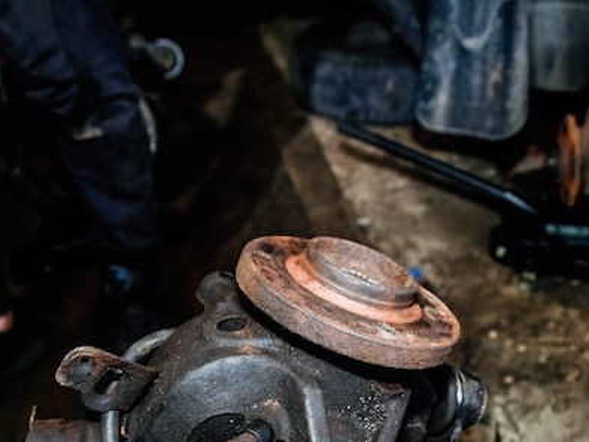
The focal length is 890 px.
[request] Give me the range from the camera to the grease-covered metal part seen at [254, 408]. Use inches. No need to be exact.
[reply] 26 in
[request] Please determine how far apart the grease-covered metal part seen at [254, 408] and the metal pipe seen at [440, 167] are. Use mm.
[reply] 741 mm
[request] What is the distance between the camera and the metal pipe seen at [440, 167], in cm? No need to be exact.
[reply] 131 cm
